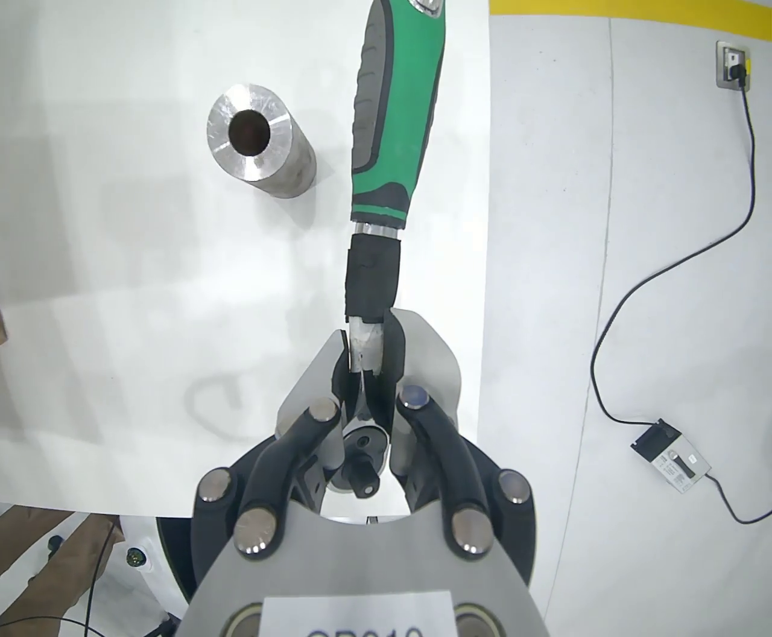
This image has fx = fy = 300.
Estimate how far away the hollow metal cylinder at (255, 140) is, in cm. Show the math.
Real size ≈ 5.6 cm
Endpoints: (224, 93), (293, 197)
Apparent size = √((293 - 224)² + (197 - 93)²) = 125 px
Depth = focal length · real size / apparent size = 300 · 5.6 / 125 = 13.4 cm
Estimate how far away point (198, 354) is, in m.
0.205
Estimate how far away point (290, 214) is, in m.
0.178
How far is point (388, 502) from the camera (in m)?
0.236
